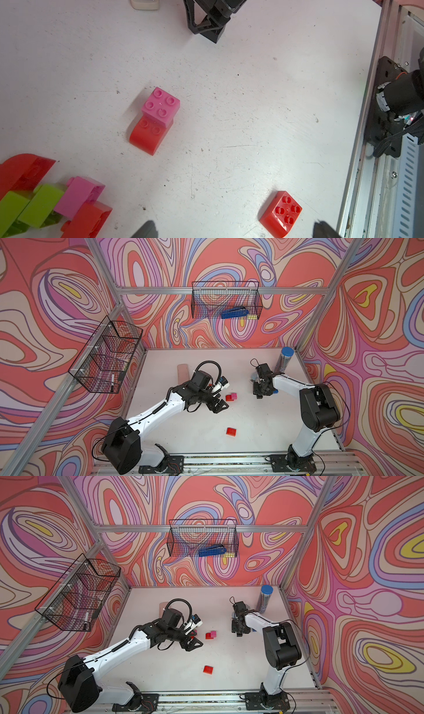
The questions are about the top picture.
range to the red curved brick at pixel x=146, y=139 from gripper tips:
16.7 cm
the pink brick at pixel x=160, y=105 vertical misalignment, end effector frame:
0.5 cm up
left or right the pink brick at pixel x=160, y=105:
left
